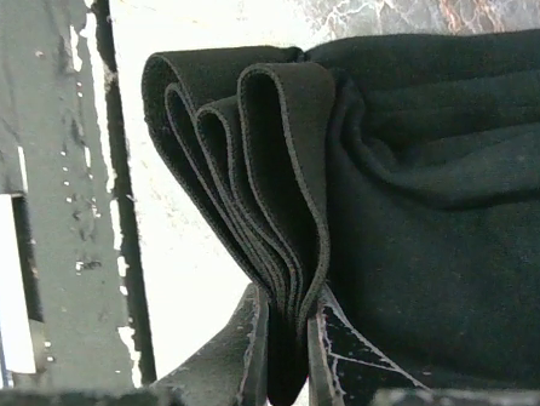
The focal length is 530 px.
Figure out the distance from the fingertips to the fabric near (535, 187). In cm, please.
~7.2 centimeters
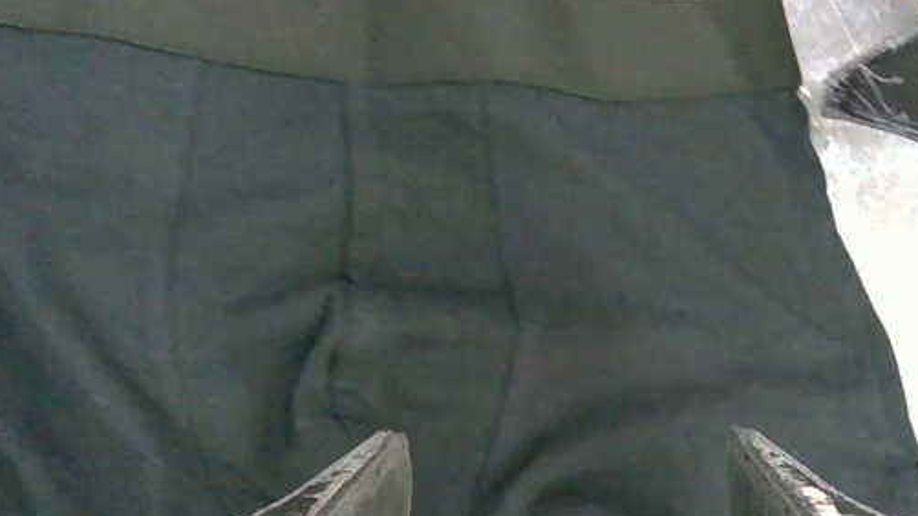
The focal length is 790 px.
Figure out the distance from the fingertips to the underwear. In cm, please.
~13.6 centimeters
